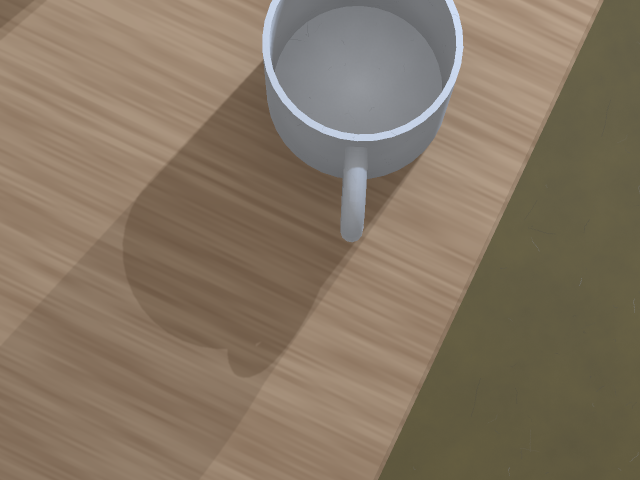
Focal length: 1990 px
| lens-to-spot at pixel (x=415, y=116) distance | 93 cm. |
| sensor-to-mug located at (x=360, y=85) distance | 93 cm. |
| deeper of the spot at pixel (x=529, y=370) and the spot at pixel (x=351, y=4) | The spot at pixel (x=529, y=370). |
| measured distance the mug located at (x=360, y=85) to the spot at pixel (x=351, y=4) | 4 cm. |
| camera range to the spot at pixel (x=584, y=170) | 187 cm. |
